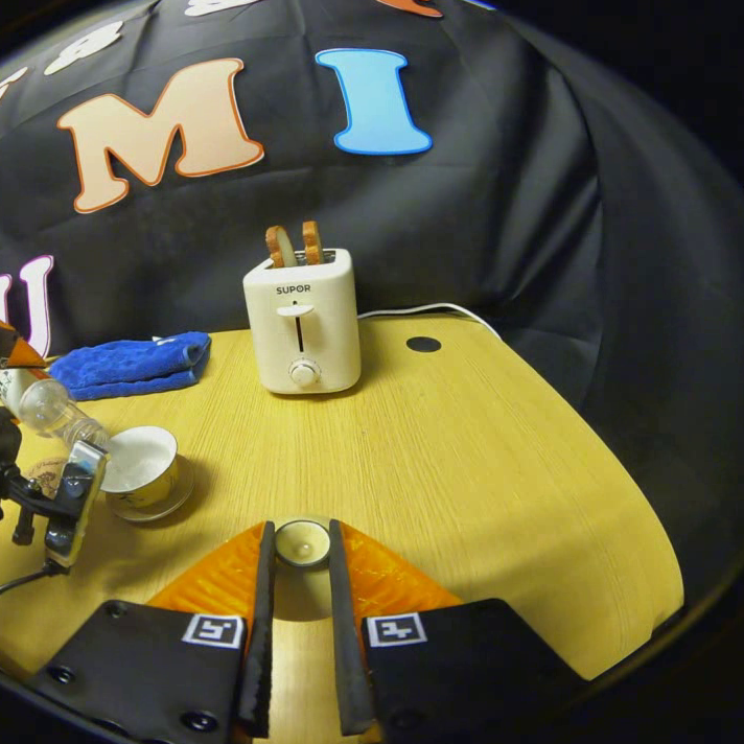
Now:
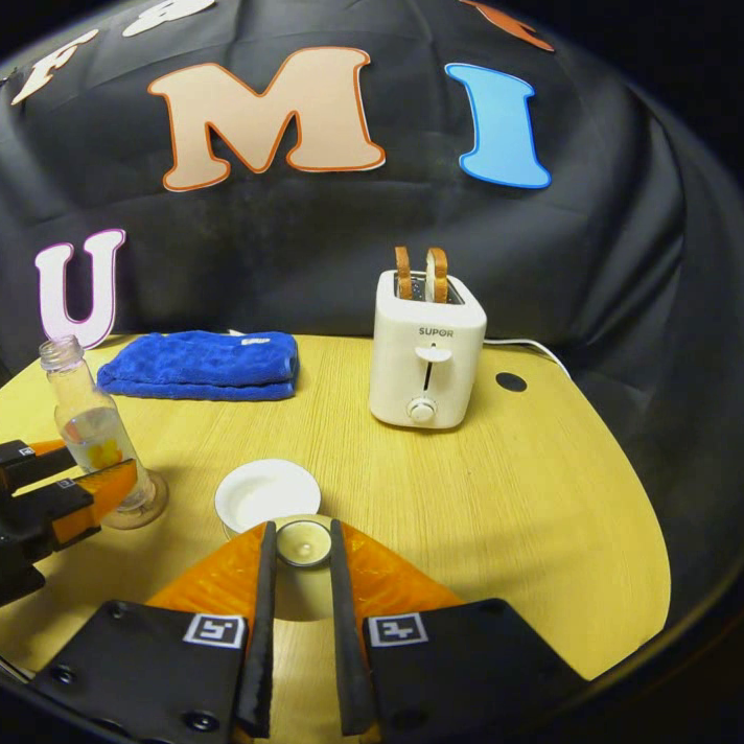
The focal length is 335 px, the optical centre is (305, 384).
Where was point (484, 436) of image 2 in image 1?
[385, 396]
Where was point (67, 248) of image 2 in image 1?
[6, 278]
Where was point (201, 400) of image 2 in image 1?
[115, 397]
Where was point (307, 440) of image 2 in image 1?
[200, 420]
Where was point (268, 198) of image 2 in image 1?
[166, 206]
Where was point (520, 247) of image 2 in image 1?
[412, 211]
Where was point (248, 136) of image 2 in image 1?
[140, 154]
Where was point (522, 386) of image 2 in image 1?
[437, 346]
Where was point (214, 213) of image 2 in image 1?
[123, 228]
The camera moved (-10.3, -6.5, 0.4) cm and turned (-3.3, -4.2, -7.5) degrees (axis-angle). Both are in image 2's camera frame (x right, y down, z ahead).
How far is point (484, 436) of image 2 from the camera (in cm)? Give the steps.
Same point in image 1: (385, 396)
Lens distortion: too large to triangulate
Depth by eye ≈ 37.2 cm
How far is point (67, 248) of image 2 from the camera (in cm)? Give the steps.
Same point in image 1: (6, 278)
Lens distortion: too large to triangulate
Depth by eye ≈ 52.4 cm
